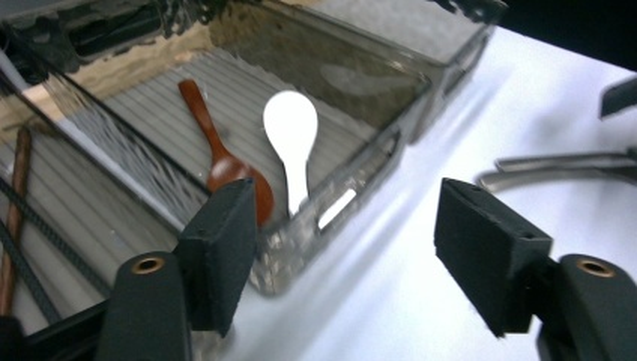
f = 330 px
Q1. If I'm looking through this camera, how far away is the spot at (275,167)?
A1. 25.2 cm

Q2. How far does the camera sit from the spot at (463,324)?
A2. 18.8 cm

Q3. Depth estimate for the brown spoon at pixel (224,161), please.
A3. 23.1 cm

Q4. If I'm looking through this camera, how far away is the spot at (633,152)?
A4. 28.7 cm

